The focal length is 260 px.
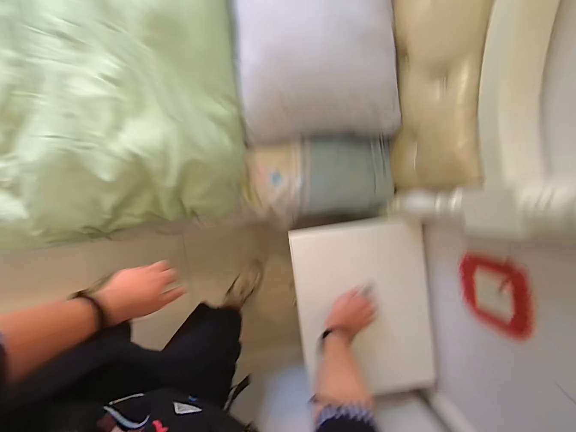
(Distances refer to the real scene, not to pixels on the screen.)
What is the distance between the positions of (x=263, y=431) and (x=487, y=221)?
0.941 m

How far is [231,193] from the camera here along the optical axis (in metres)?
0.700

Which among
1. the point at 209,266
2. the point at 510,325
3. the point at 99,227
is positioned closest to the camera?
the point at 510,325

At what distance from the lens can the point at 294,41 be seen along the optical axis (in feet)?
1.939

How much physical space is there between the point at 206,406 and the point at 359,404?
0.693m

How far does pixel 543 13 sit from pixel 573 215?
300mm

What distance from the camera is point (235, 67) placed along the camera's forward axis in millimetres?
637

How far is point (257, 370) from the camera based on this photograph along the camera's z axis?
38.01 inches

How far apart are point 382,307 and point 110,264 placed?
104.9 centimetres

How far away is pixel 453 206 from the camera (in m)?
0.534

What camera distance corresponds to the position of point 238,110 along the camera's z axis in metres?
0.659

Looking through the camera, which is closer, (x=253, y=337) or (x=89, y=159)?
(x=89, y=159)

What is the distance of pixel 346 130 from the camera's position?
65.9cm

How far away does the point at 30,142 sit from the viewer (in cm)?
59.3

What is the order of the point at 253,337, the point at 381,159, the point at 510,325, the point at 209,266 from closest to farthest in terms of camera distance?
the point at 510,325 < the point at 381,159 < the point at 253,337 < the point at 209,266

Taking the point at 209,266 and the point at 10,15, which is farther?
the point at 209,266

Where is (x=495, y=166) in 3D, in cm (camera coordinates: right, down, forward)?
(34.7, -8.4, 43.2)

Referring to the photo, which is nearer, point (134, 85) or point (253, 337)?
point (134, 85)

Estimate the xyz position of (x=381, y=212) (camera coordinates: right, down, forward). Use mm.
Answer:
(292, -10, 806)

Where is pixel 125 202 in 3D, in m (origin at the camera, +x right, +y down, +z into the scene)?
(-0.382, -0.031, 0.605)

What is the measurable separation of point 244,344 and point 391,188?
78.0 cm

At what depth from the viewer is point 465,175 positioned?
504mm

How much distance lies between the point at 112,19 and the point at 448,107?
75.2 cm
